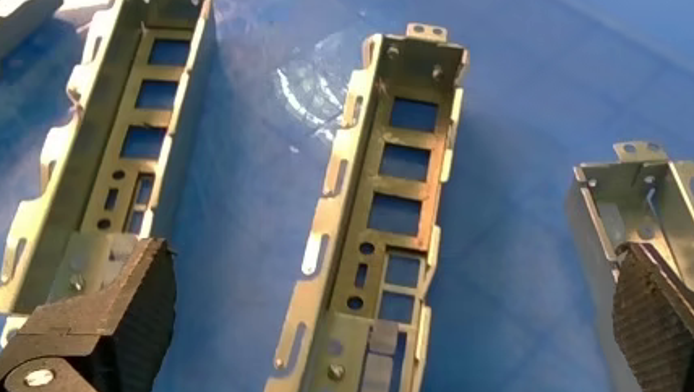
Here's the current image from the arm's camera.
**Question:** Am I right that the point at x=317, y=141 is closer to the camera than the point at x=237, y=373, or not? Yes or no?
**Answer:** No.

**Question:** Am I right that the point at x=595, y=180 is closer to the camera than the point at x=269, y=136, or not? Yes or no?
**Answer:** Yes.

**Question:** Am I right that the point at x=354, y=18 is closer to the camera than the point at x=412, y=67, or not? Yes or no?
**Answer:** No.

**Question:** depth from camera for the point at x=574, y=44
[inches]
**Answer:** 10.1 inches.

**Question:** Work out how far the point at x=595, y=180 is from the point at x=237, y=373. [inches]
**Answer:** 4.3 inches.

